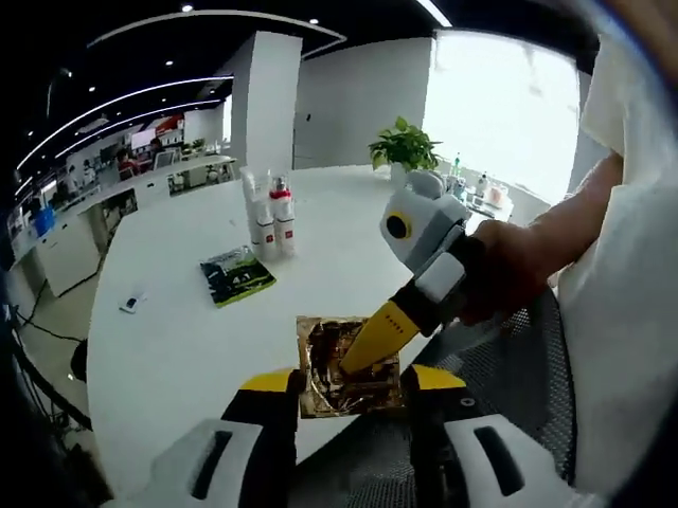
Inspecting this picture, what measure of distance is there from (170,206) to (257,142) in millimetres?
2127

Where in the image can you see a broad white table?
[180, 318]

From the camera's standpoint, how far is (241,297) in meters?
0.328

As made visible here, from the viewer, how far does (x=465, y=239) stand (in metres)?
0.146

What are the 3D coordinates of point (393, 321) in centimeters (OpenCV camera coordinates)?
(2.4, 3.0, 12.1)

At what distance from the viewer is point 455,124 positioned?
1.897m

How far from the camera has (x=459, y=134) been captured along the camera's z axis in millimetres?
1921

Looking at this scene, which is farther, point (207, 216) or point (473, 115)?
point (473, 115)

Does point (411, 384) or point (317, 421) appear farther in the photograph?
point (317, 421)

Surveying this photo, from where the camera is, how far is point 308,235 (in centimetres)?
53.2

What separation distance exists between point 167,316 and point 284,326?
0.664ft

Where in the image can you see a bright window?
[503, 106]

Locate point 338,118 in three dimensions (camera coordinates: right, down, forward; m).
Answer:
(-0.166, -2.187, 2.742)

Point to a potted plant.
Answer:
[403, 146]

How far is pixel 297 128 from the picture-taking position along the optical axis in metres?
3.254

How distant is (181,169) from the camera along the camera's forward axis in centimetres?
169.0

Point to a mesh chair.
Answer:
(509, 360)

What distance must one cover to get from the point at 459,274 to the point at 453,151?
2.547 metres

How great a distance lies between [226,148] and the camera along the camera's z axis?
3.738 meters

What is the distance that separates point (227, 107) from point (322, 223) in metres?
6.081

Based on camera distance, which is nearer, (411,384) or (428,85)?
(411,384)
